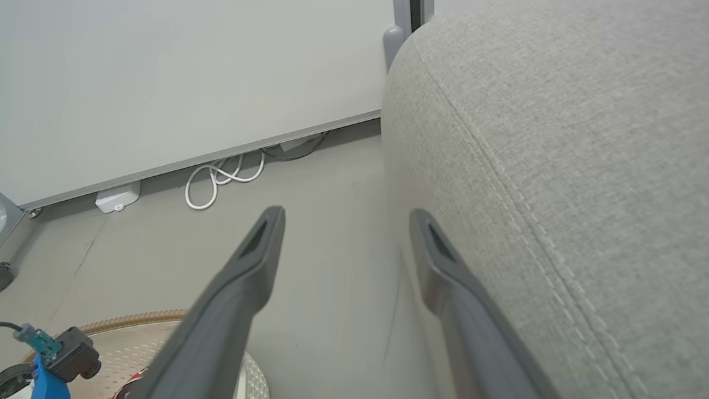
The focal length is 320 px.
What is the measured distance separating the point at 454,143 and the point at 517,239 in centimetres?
7.8

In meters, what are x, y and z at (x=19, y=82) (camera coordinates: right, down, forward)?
(-0.605, -0.212, 0.527)

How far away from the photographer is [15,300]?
609 millimetres

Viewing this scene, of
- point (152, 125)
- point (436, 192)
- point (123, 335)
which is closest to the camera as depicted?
point (436, 192)

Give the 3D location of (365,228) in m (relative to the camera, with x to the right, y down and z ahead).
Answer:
(0.019, 0.054, 0.581)

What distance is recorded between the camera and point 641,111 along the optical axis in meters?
0.138

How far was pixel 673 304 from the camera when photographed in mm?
94

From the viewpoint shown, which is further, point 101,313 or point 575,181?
point 101,313

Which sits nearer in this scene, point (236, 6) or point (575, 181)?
point (575, 181)

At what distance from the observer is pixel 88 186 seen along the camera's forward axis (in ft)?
2.319

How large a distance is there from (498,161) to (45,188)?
3.132ft

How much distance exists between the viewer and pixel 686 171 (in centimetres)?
11.4

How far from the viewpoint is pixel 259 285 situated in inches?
3.20

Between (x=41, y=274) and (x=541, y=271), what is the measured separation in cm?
93.1

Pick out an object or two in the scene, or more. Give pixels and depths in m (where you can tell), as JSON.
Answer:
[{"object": "coiled white cable", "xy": [223, 177]}, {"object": "seat", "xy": [585, 165], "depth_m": 0.134}]

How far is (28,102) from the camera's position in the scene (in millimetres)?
553

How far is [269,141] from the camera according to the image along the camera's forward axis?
705mm

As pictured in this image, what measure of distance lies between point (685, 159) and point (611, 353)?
8.2 cm
